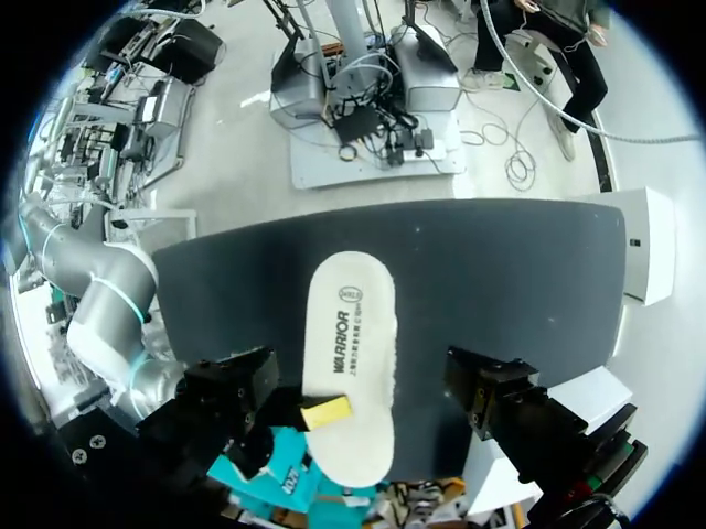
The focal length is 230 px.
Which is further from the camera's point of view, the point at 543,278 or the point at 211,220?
the point at 211,220

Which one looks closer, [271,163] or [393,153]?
[393,153]

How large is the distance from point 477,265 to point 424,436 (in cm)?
37.8

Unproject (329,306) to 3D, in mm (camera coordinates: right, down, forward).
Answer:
(-23, 27, 175)

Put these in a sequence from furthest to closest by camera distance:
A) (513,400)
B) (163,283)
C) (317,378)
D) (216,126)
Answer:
(216,126) > (163,283) > (317,378) > (513,400)

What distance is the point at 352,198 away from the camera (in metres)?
1.051

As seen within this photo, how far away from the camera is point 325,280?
0.174 metres

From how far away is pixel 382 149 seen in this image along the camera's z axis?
35.94 inches

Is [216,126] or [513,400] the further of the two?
[216,126]

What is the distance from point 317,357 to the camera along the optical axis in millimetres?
176

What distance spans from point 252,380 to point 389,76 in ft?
3.400

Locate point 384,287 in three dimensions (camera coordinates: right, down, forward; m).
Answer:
(0.018, 0.011, 0.170)

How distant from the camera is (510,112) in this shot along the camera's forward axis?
0.829 metres

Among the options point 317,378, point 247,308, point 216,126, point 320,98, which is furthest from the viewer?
point 216,126

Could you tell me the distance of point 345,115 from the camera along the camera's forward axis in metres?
0.872

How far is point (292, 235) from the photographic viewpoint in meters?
0.370

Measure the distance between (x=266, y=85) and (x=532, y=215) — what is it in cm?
153.3

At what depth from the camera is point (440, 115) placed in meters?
0.846

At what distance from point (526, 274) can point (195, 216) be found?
1.664 metres

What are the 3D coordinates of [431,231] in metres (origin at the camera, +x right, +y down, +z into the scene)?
(0.107, -0.059, 0.332)

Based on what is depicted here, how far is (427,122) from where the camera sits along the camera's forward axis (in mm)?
863

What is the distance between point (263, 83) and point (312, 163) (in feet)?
2.561

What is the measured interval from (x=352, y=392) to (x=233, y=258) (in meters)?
0.348
